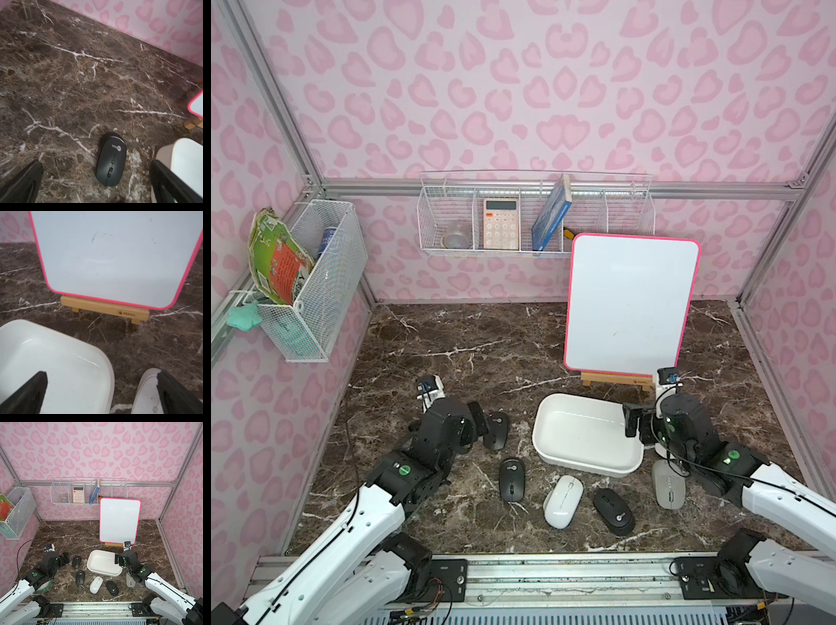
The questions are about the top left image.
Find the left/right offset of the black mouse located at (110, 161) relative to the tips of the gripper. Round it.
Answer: I'd say 3 cm right.
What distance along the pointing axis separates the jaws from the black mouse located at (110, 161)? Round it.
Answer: The black mouse located at (110, 161) is 9 cm ahead.
